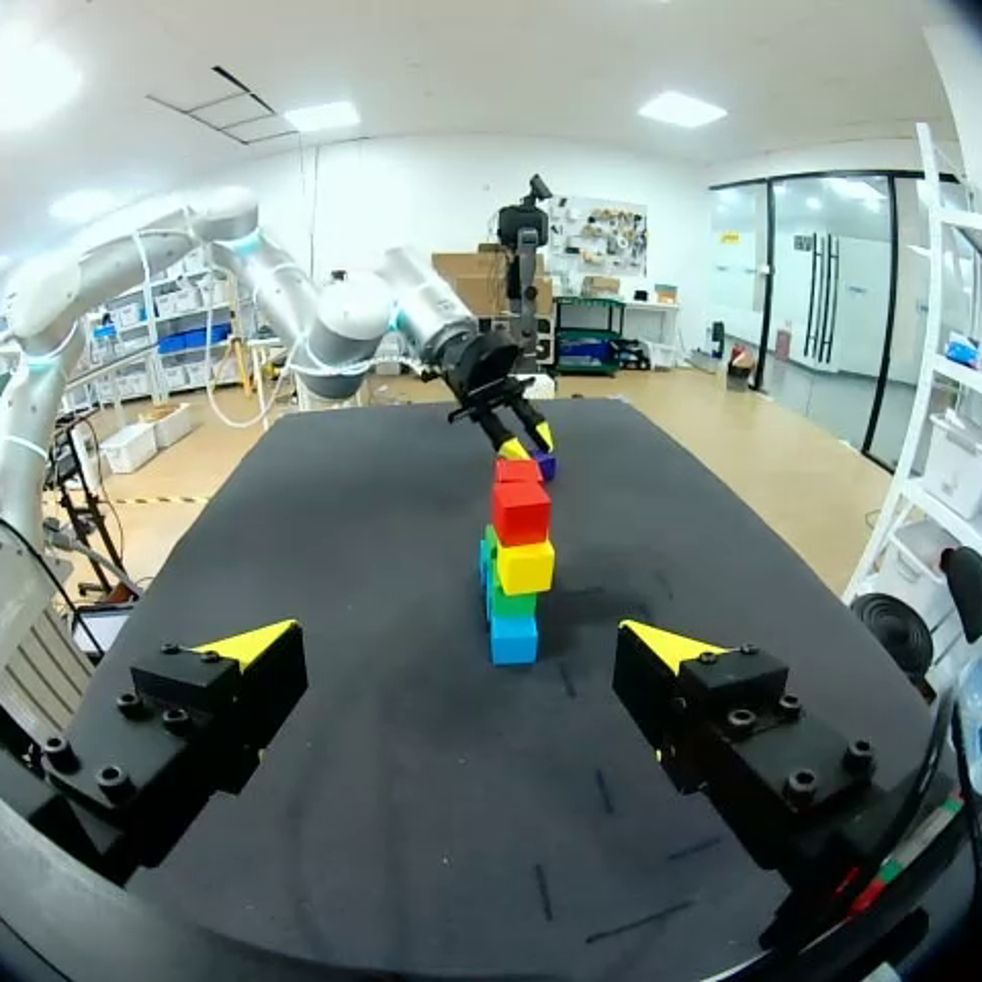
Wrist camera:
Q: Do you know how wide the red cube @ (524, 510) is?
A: ~3.3 centimeters
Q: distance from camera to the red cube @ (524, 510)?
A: ~25.6 centimeters
